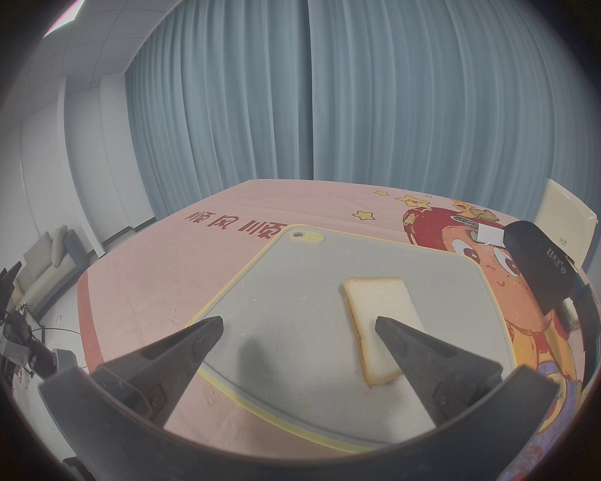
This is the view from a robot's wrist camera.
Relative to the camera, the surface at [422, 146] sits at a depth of twenty-five inches.
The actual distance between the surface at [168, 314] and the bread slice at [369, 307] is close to seven inches.
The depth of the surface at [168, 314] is four inches.
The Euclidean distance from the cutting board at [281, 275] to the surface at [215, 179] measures sixty inches.
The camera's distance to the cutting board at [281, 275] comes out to six inches.
